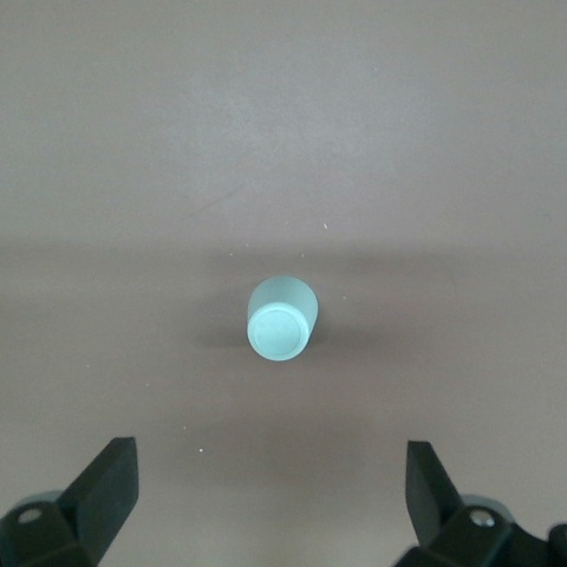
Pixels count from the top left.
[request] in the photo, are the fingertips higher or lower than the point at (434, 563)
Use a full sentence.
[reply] The fingertips are higher in the photo.
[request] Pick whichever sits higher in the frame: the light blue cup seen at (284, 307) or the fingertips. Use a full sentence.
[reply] The light blue cup seen at (284, 307) is higher in the frame.
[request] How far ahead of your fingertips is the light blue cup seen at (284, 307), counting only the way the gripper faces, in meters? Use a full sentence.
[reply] The gripper's remaining advance to be level with the light blue cup seen at (284, 307) is 0.255 meters.
